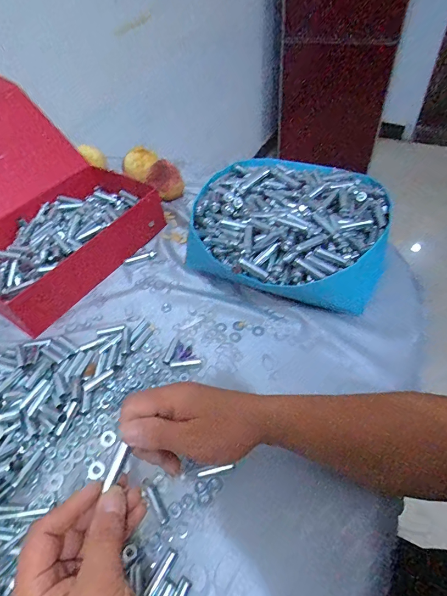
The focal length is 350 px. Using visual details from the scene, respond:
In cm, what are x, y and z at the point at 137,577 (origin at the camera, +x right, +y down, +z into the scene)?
(-7.7, 25.0, 31.5)

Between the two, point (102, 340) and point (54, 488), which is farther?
point (102, 340)

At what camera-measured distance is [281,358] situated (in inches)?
18.02

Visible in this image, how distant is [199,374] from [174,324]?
9.1 cm

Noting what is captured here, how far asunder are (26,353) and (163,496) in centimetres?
26.7

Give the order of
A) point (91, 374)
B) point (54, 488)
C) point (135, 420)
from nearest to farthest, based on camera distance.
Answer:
point (135, 420)
point (54, 488)
point (91, 374)

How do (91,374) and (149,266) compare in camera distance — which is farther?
(149,266)

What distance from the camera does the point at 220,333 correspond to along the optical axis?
0.49m

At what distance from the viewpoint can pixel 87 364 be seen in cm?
46.2

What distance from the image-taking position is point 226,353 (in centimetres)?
46.8

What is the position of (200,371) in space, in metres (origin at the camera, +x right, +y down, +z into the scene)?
(-0.029, 0.094, 0.452)

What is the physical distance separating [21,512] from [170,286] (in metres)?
0.33

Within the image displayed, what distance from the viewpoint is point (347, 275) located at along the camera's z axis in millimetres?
498

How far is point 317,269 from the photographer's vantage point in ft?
1.44

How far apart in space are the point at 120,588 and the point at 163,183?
0.61 m

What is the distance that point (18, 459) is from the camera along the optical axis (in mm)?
391

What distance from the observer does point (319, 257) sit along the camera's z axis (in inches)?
17.37

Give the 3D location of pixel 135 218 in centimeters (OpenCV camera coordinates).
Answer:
(-14.5, -13.2, 58.3)

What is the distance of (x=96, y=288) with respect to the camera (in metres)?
0.56

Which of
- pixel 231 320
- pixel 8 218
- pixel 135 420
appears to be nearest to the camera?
pixel 135 420

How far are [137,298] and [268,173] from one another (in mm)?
281

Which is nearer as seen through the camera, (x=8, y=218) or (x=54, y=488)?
(x=54, y=488)

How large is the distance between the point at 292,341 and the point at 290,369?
43 mm
